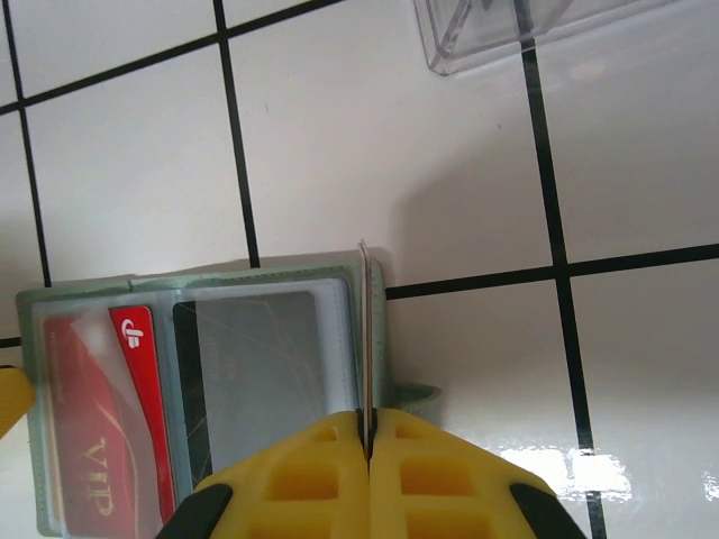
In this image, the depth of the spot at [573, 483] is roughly 0.132 m.
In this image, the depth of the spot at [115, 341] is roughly 0.164 m.
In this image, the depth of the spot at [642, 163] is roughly 0.123 m.
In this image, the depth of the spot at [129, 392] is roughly 0.163 m.
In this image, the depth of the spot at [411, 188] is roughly 0.142 m.
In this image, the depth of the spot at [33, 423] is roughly 0.184 m.
